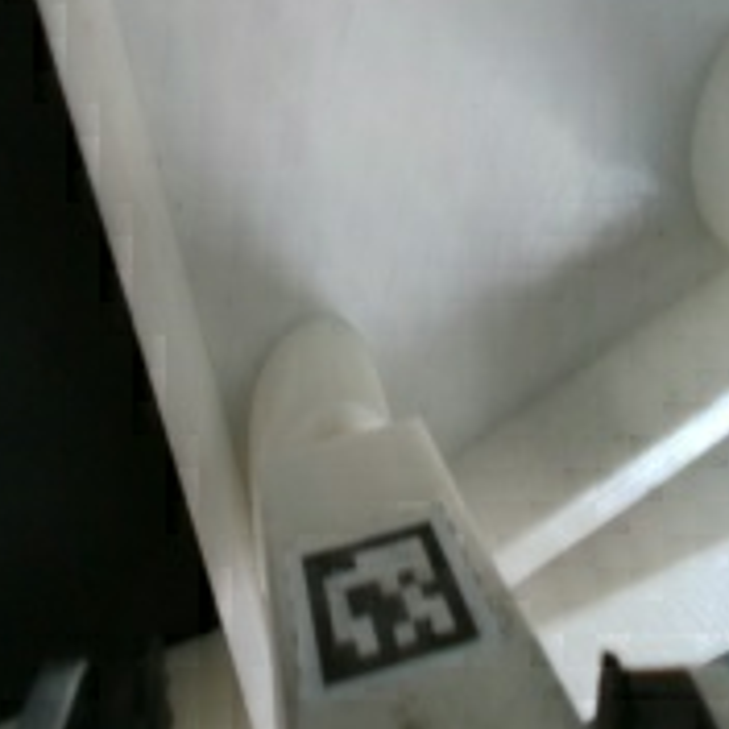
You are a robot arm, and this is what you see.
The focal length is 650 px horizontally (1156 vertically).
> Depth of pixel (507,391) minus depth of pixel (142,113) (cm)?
That's about 3.6 cm.
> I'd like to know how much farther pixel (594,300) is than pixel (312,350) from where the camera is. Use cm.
Something like 2.2 cm.
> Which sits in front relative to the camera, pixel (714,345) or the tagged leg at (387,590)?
I'd say the tagged leg at (387,590).
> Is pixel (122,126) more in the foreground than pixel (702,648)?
Yes
